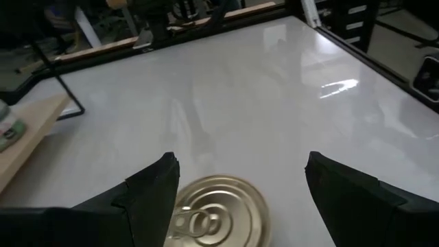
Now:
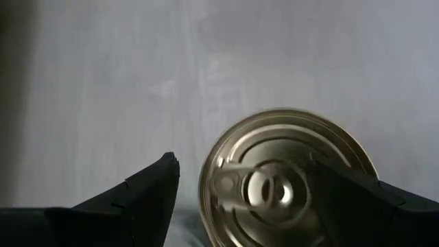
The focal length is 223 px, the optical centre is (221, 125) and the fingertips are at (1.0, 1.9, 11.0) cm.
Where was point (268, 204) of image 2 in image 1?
[204, 232]
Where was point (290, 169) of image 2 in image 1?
[220, 210]
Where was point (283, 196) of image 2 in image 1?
[215, 226]
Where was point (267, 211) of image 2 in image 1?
[203, 236]
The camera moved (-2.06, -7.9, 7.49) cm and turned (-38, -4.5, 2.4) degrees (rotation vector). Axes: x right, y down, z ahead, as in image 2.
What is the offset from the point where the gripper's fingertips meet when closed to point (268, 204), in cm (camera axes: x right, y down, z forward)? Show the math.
In image 1: (204, 232)
Lens distortion: small
With the camera's turn undone = (204, 232) rotated by (38, 4.5, -2.4) degrees = (224, 76)
Parallax in y = 76 - 204 = -128 px
Pixels from centre = 76 - 125 = -49 px
Depth = (focal length * move down - pixels from centre * move ahead) / parallax = (223 * (-7.9) - (-49) * 7.49) / (-128) = (-1761.7 - (-367.01)) / (-128) = -1394.69 / (-128) = 10.9 cm
Right of the camera = (x - centre x) * depth / focal length = (268 - 221) * 10.9 / 223 = 2.3 cm
Down from the camera = (y - centre y) * depth / focal length = (204 - 125) * 10.9 / 223 = 3.9 cm
Offset = (right, down, depth) - fingertips = (2.3, 3.9, 10.9) - (1.0, 1.9, 11.0) = (1.3, 2.0, -0.1) cm
Between the fingers? no
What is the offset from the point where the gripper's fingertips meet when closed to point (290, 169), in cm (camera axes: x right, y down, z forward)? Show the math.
In image 1: (220, 210)
Lens distortion: small
With the camera's turn undone = (220, 210) rotated by (38, 4.5, -2.4) degrees = (238, 56)
Parallax in y = 56 - 169 = -113 px
Pixels from centre = 56 - 125 = -69 px
Depth = (focal length * move down - pixels from centre * move ahead) / parallax = (223 * (-7.9) - (-69) * 7.49) / (-113) = (-1761.7 - (-516.81)) / (-113) = -1244.89 / (-113) = 11.0 cm
Right of the camera = (x - centre x) * depth / focal length = (290 - 221) * 11.0 / 223 = 3.4 cm
Down from the camera = (y - centre y) * depth / focal length = (169 - 125) * 11.0 / 223 = 2.2 cm
Offset = (right, down, depth) - fingertips = (3.4, 2.2, 11.0) - (1.0, 1.9, 11.0) = (2.4, 0.3, 0.0) cm
Between the fingers? maybe
